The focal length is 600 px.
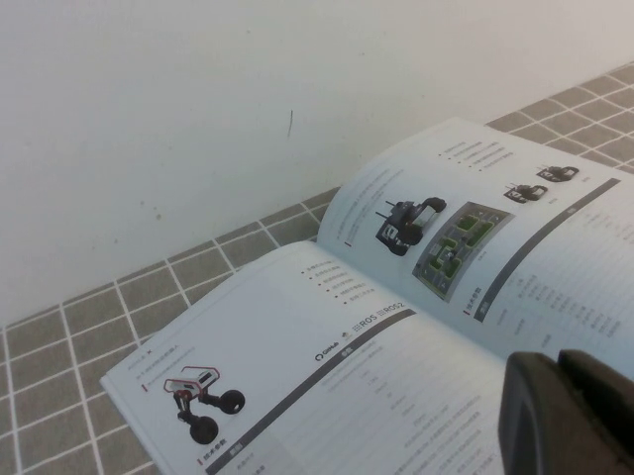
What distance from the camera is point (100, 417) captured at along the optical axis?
1.473 ft

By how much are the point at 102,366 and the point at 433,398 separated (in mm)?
269

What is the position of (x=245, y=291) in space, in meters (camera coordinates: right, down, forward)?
(-0.061, 0.041, 0.536)

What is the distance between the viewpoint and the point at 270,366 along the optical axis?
459 millimetres

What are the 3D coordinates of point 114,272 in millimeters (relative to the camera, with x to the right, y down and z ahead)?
(-192, 26, 580)

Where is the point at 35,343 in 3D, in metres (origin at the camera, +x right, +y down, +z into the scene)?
(-0.245, 0.086, 0.531)

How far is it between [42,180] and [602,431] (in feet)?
1.617

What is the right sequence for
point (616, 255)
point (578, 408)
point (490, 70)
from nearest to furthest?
1. point (578, 408)
2. point (616, 255)
3. point (490, 70)

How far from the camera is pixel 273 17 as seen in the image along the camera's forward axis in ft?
1.688

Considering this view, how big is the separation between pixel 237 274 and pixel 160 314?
0.251 feet

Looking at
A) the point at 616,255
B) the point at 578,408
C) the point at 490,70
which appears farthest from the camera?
the point at 490,70

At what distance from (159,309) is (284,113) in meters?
0.218

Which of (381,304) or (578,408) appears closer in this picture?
(578,408)

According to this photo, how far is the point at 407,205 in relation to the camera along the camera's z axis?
1.628ft

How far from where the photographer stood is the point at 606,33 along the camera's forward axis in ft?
2.454

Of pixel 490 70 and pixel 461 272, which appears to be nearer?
pixel 461 272

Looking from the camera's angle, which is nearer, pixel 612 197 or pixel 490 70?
pixel 612 197

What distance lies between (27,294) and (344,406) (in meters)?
0.315

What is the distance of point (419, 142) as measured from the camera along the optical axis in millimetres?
559

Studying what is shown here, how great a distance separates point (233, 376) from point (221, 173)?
211 millimetres

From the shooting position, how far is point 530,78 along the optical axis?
2.360 ft

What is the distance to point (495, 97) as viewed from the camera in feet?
2.315

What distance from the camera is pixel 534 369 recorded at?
10.1 cm
